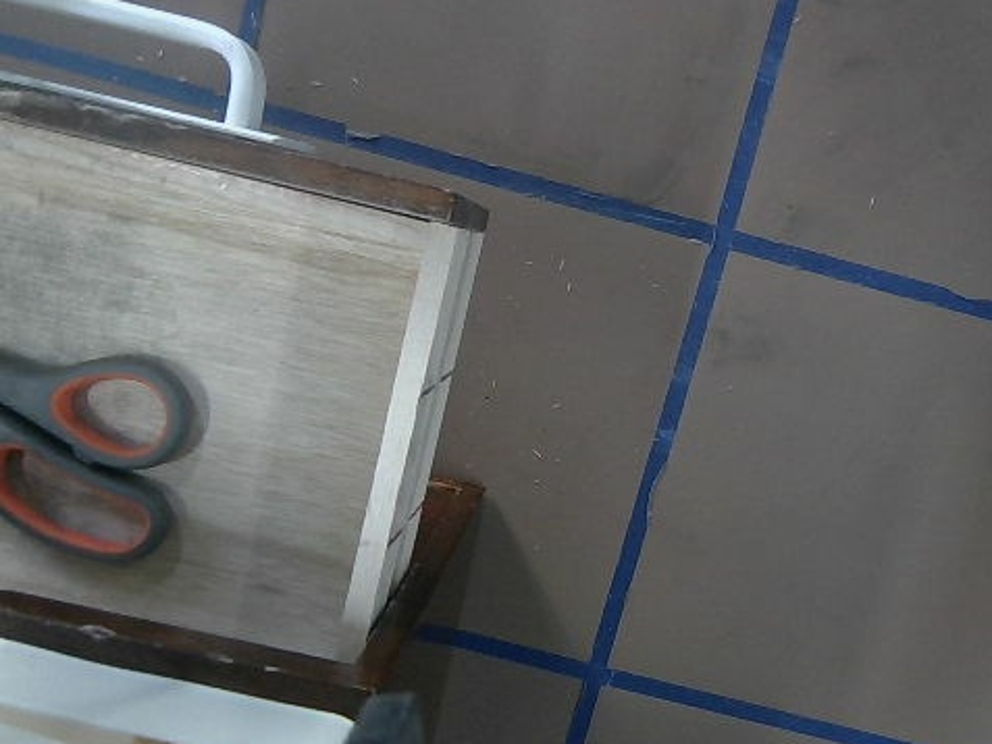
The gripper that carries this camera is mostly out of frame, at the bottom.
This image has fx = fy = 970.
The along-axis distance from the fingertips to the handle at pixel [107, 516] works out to 19.3 centimetres.
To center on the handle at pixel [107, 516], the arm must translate left.
